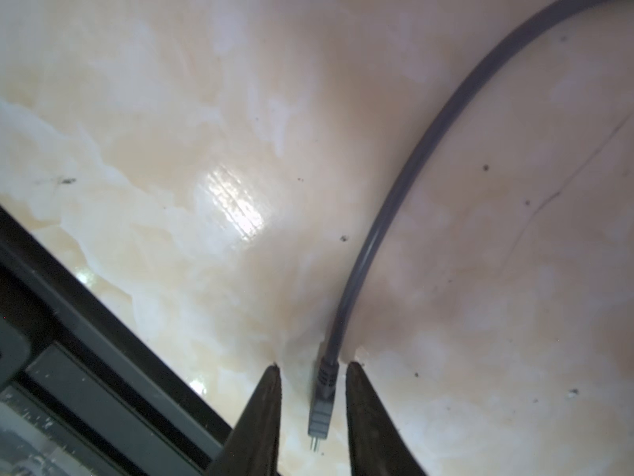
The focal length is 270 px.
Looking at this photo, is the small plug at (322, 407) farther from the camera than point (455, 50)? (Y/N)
Y.
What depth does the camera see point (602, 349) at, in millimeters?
~99 mm.
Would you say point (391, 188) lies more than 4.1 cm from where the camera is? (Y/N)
Y.
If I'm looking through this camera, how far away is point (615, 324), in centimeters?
~9.6 cm.
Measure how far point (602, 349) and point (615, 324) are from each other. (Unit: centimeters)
~1.0 cm.
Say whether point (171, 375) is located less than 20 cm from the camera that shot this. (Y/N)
Y.
